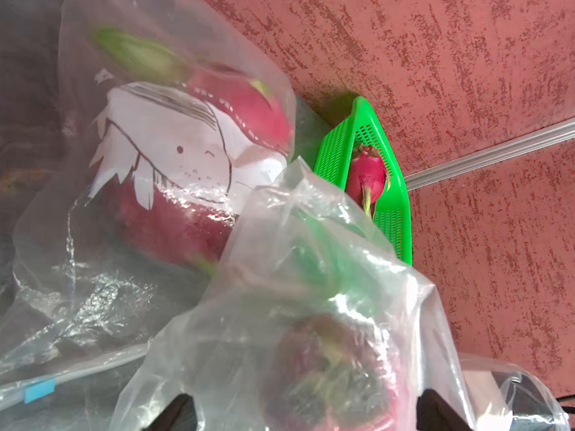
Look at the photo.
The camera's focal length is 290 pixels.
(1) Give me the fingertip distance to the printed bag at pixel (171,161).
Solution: It's 157 mm.
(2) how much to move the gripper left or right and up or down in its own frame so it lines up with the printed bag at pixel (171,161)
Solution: Move the gripper 85 mm to the left and 45 mm up.
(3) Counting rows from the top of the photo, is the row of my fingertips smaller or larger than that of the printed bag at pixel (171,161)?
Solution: The row number is larger for the fingertips.
